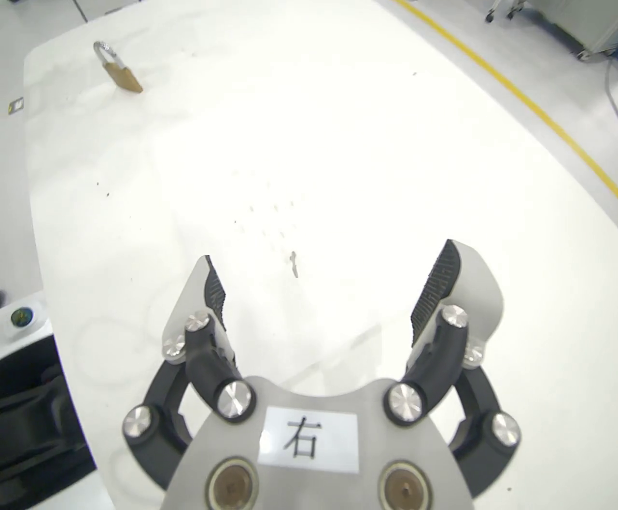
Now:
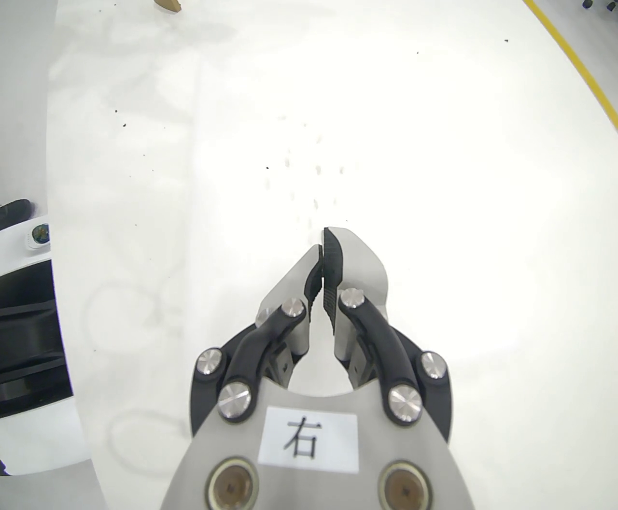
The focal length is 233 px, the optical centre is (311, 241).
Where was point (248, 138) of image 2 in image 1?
[216, 187]
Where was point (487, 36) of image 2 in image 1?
[396, 70]
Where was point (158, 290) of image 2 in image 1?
[157, 331]
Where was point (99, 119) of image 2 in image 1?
[82, 193]
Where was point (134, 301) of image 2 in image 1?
[136, 346]
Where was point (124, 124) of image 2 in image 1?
[107, 194]
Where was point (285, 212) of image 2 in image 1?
[258, 241]
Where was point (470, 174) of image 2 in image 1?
[402, 181]
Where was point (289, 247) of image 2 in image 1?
[267, 269]
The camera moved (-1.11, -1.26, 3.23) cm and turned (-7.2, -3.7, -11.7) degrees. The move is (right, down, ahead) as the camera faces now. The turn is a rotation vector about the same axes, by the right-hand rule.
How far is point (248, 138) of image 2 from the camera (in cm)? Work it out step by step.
Same point in image 1: (216, 187)
Lens distortion: small
Corrected for the turn = (216, 187) rotated by (7.2, 3.7, 11.7) degrees = (245, 140)
Disparity in x = 245 - 248 = -3 px, too small to triangulate
Depth by eye ≈ 20.4 cm
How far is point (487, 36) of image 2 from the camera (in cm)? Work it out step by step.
Same point in image 1: (396, 70)
Lens distortion: too large to triangulate
Depth by eye ≈ 23.1 cm
